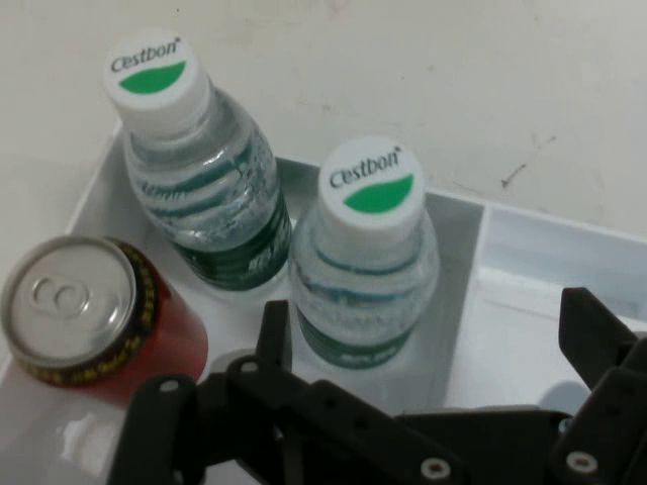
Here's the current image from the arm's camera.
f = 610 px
The point at (82, 447) vs the red can at pixel (87, 314): how much deeper into the scene is the first? Round it. Spell it out.
Eight centimetres
am i right that the point at (310, 166) is further from camera than the point at (531, 182)
No
If you stretched a string from the point at (187, 253) straight to the red can at pixel (87, 314), how long would it be? Round it. Spell it out.
Five centimetres
Please tell me the depth of the point at (187, 253) as seen from the camera. Round it. Spell it out.
Twenty-seven centimetres
How far into the scene is the point at (522, 320), counting from the camera? Round it. Spell it out.
Thirty-four centimetres
Compute the depth of the point at (127, 276) in camera coordinates. Round it. Spell it out.
Twenty-four centimetres
What's the range from the camera to the point at (31, 47)? Round it. Spell it out.
Forty-two centimetres
